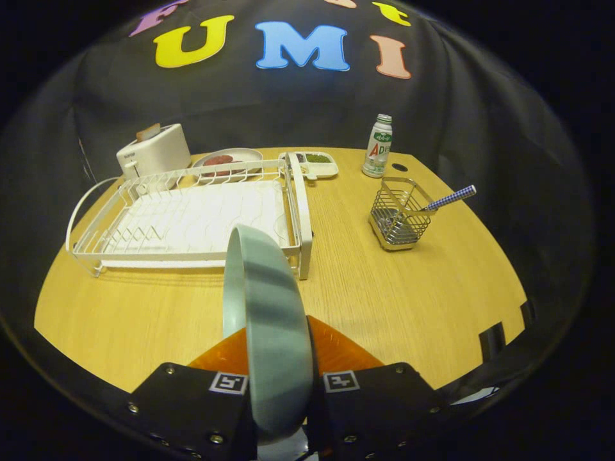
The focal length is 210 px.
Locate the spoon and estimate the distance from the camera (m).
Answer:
(450, 199), 0.248 m

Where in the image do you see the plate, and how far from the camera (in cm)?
(264, 320), 7.7 cm

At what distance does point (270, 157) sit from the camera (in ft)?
2.008

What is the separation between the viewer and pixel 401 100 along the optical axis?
2.226 feet

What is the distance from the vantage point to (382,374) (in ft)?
0.200

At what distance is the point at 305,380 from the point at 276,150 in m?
0.720

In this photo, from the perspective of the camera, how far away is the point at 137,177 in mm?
351

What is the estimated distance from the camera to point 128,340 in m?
0.175

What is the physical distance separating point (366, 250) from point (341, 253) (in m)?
0.045

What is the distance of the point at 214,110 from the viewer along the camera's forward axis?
23.37 inches

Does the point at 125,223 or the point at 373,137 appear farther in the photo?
the point at 373,137

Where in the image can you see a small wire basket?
(396, 215)

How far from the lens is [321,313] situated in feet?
0.819

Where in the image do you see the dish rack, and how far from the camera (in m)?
[181,221], 0.349 m

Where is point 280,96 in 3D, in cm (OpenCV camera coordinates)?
(-8.3, -57.1, 62.1)

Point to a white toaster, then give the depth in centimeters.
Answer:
[155, 152], 34.8 centimeters

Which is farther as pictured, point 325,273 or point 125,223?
point 125,223

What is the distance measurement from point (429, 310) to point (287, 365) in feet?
0.895

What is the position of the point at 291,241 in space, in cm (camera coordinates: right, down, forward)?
(-2.6, 1.9, 33.4)

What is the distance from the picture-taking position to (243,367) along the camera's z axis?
7.1cm

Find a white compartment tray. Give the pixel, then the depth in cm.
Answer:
[315,164], 53.7 cm

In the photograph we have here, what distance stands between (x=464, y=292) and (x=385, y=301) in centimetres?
16.1

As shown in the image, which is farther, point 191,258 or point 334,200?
point 334,200
